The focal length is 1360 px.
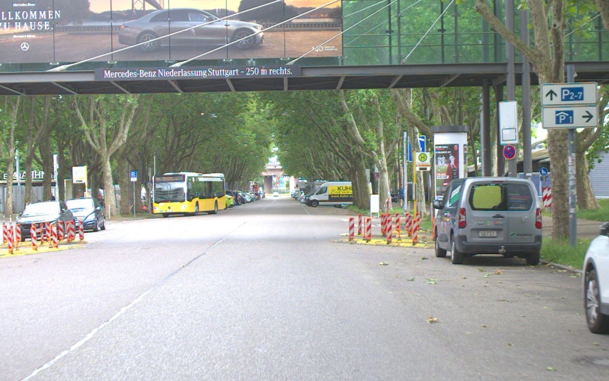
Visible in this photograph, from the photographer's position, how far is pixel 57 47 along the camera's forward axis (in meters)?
40.4

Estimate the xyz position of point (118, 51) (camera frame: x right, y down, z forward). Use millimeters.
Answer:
(-5519, -4082, 40458)

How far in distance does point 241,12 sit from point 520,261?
14.7 metres

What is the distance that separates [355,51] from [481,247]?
1456 centimetres

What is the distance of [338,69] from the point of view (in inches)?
1571

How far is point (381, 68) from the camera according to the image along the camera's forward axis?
131ft

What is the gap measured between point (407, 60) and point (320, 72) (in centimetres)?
267

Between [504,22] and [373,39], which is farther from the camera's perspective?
[373,39]

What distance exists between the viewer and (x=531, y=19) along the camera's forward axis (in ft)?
131

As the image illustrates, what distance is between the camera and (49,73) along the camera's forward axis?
39.9 meters

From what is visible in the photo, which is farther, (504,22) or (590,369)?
(504,22)

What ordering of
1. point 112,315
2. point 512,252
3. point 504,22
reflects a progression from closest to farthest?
1. point 112,315
2. point 512,252
3. point 504,22

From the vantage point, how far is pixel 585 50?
4058 centimetres

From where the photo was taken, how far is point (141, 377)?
1127 centimetres

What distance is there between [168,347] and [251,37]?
27.7m

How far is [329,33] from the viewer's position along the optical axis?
133 feet

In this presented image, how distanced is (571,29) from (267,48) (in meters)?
10.8

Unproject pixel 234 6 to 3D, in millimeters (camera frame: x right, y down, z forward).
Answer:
(-2067, -5403, 40468)

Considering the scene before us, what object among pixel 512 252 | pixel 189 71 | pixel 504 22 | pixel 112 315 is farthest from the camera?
pixel 189 71

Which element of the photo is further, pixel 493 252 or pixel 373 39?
pixel 373 39

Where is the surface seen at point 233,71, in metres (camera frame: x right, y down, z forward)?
(-2.07, -3.43, 39.81)

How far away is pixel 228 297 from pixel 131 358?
694cm

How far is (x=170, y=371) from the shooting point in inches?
457
